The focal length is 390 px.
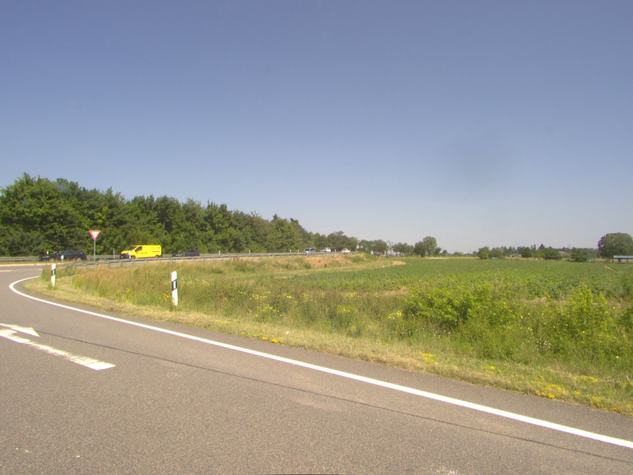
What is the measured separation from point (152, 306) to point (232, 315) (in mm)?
2166

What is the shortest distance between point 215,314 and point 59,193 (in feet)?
154

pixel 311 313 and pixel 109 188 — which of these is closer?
pixel 311 313

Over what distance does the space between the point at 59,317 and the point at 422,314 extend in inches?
328

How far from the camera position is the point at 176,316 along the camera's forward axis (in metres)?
8.80

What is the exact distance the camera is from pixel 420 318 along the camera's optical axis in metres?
9.28

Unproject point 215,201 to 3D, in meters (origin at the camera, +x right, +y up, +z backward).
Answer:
(-19.60, 6.60, -74.35)

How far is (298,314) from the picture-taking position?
415 inches

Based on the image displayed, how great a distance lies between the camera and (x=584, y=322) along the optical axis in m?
7.15

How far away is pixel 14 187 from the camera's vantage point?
4761 cm

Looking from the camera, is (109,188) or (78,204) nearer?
(78,204)

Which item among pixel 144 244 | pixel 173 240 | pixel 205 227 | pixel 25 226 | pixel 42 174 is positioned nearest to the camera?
pixel 25 226

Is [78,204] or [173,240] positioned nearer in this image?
[78,204]

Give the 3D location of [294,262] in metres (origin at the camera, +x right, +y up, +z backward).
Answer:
(-3.75, -4.06, -66.32)

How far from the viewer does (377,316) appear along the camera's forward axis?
9.84 metres

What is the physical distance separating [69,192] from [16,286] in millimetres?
41019

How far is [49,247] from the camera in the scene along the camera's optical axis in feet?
153

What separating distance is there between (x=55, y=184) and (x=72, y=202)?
9.31 ft

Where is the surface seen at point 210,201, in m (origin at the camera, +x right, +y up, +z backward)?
(-20.18, 6.50, -72.89)

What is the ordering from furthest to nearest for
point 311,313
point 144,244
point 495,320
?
1. point 144,244
2. point 311,313
3. point 495,320

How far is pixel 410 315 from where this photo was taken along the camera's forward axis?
9.54m

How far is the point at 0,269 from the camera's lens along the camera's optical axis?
89.2 feet

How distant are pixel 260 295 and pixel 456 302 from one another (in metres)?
6.66
